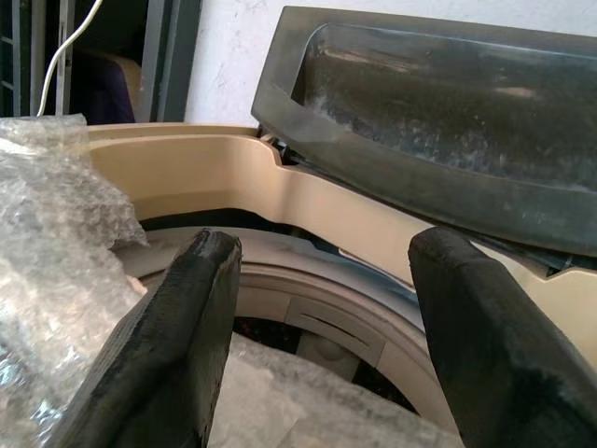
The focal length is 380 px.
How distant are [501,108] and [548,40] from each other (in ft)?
0.22

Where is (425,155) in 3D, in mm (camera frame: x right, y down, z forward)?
(126, -64, 375)

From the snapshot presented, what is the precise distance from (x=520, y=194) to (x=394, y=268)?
14.3 centimetres

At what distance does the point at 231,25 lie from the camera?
719 mm

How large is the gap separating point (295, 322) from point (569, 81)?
1.265ft

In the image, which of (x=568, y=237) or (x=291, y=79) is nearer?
(x=568, y=237)

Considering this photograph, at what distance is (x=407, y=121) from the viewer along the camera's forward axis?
0.38 m

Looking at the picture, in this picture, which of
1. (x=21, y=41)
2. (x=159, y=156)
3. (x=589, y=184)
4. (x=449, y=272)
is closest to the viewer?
(x=449, y=272)

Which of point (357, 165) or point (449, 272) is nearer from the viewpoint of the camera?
point (449, 272)

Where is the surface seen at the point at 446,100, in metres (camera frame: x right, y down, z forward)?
(0.143, -0.115, 0.363)

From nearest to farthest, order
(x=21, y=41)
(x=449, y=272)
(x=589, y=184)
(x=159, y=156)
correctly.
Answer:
(x=449, y=272), (x=589, y=184), (x=159, y=156), (x=21, y=41)

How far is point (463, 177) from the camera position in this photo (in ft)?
1.12

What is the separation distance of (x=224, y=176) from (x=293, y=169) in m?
0.08

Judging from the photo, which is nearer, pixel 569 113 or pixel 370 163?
pixel 569 113

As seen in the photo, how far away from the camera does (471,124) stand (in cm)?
35.1

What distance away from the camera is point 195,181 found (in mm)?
419

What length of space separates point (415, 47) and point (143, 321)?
1.297 feet

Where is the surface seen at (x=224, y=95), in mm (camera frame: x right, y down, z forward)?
(-150, -247, 748)

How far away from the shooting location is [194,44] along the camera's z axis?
776mm

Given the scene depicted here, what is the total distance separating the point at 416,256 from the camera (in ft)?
0.31

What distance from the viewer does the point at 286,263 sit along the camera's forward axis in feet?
1.53

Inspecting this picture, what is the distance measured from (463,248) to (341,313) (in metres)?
0.40

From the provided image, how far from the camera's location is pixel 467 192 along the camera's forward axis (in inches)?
13.44
